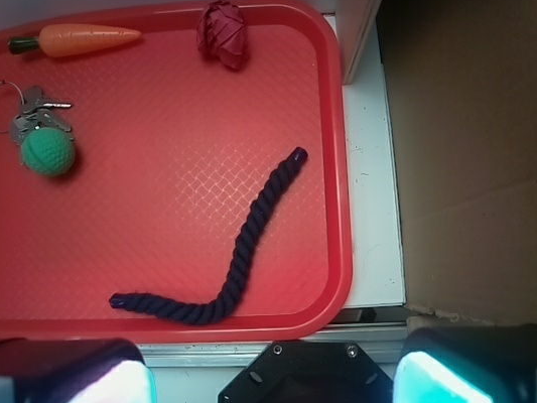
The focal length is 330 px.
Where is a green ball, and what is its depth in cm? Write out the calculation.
Pixel: (47, 152)
Edge pixels: (20, 152), (74, 152)
Span in pixels = 74 - 20 = 54 px
True span ≈ 4.5 cm
Depth = focal length * true span / span in pixels = 330 * 4.5 / 54 = 27.5 cm
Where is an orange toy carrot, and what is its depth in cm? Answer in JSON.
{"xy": [79, 39], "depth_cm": 31.2}
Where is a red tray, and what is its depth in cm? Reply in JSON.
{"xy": [332, 144], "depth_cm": 30.2}
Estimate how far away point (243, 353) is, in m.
0.295
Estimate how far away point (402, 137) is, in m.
0.292
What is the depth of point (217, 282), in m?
0.301
